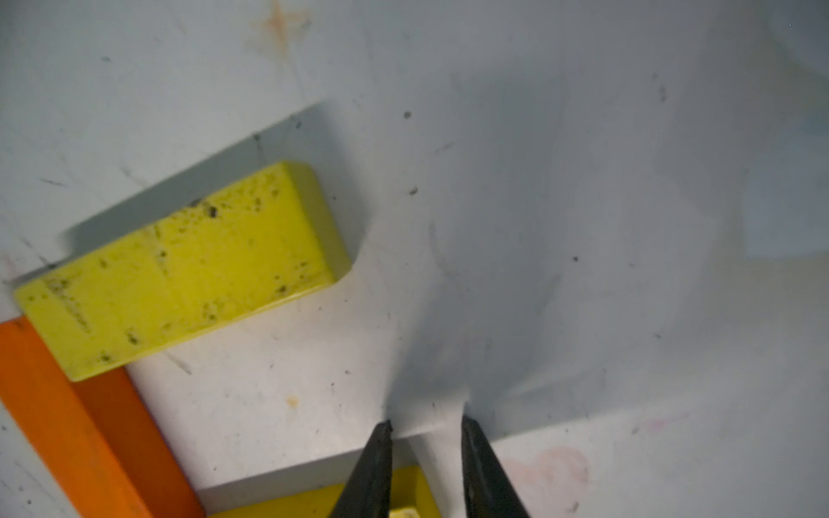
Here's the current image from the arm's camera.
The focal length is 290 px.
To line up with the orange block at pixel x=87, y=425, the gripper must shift left.
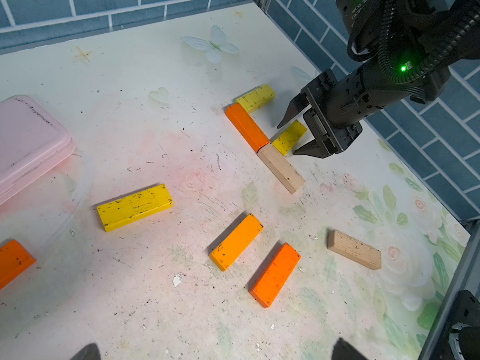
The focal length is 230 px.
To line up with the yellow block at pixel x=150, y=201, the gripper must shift left.
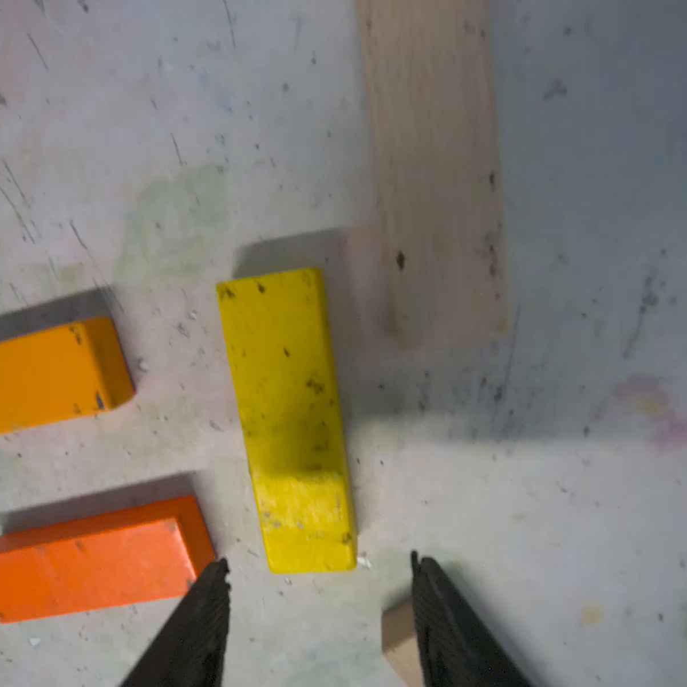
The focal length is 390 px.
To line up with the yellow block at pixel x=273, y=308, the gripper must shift left.
